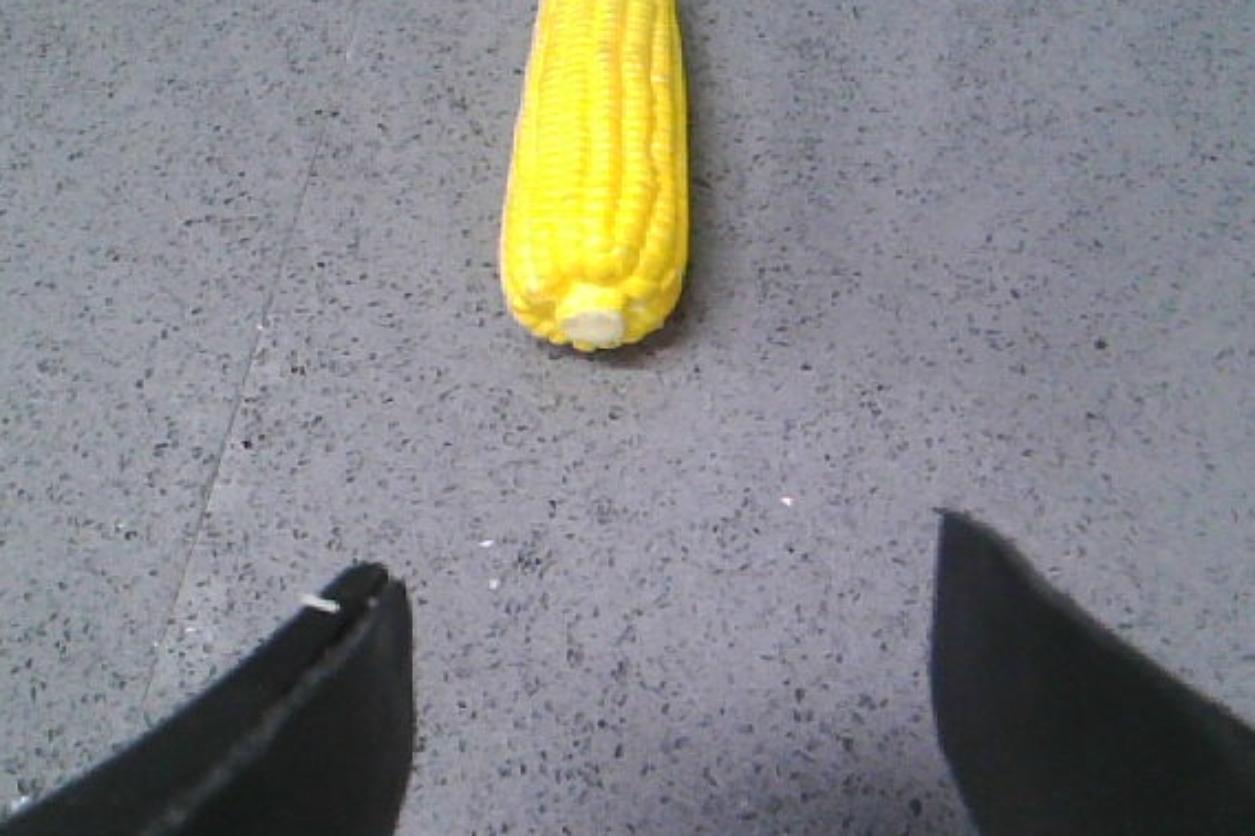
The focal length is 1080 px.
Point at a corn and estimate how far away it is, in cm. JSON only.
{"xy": [592, 259], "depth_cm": 27.1}
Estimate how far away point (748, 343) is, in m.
0.307
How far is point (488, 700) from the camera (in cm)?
25.1
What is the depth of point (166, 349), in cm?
30.5
